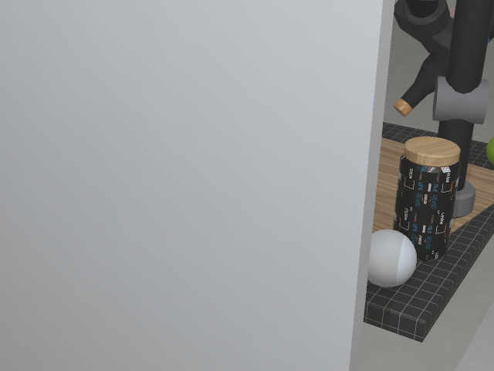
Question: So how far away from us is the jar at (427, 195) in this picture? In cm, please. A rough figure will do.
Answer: 82 cm from the camera.

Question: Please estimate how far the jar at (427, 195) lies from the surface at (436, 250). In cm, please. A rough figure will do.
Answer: Looks like 8 cm.

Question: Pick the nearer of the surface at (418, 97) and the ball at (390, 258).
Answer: The ball at (390, 258) is closest.

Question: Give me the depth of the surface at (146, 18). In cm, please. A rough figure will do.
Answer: Estimated at 51 cm.

